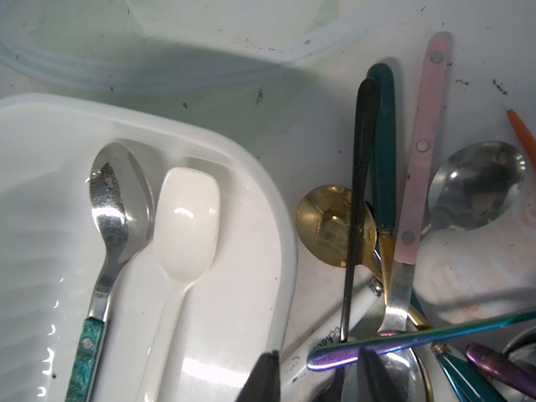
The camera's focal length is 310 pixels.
Q: Relative to the white spoon located at column 187, row 215, is a leftward gripper move in the camera view a move toward or away from it?
A: toward
Q: Ignoring the half of the frame that the teal-handled silver spoon located at column 116, row 199 is missing from, which half remains to look at, left or right?
A: left
Q: If you covered the left half of this photo with your hand, would most of the teal-handled silver spoon located at column 116, row 199 still be visible?
A: no
